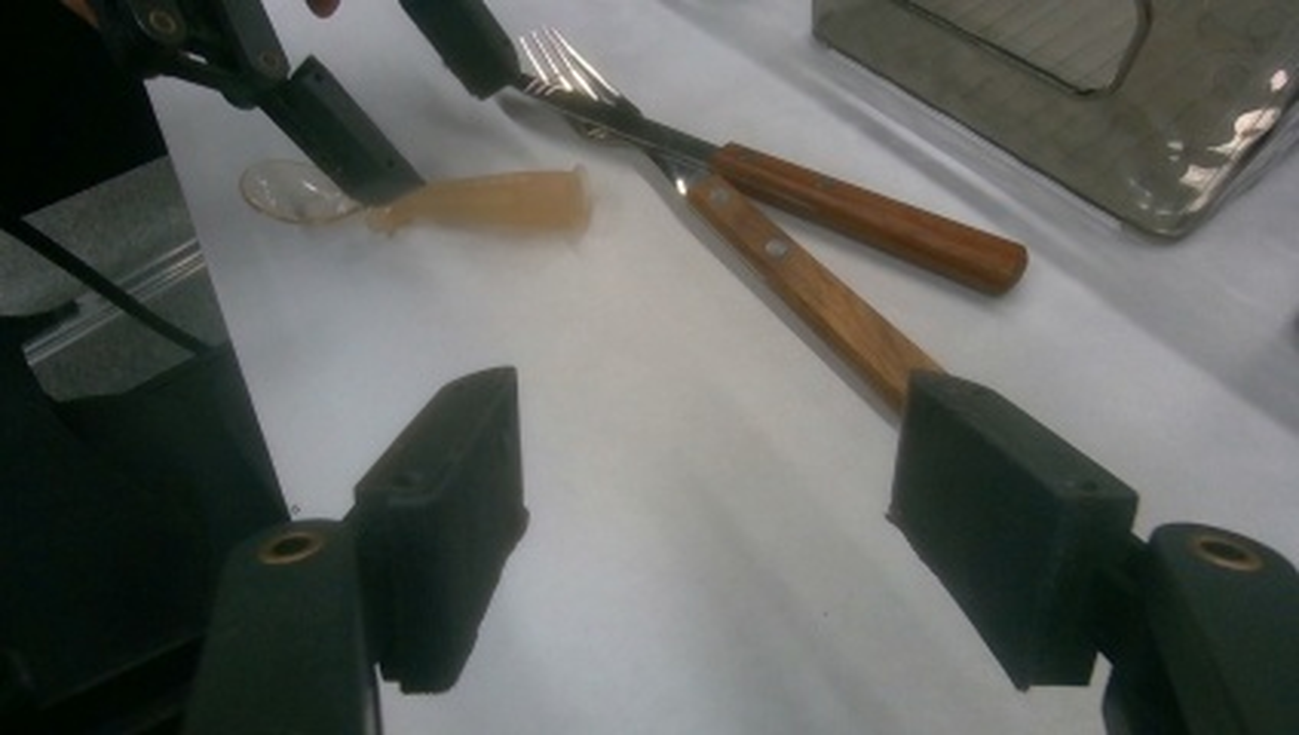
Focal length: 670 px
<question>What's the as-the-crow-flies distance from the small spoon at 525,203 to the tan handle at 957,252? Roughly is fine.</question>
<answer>13 cm</answer>
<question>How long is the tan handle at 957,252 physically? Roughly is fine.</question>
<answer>10 cm</answer>
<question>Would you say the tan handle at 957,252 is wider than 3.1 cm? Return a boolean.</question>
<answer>false</answer>
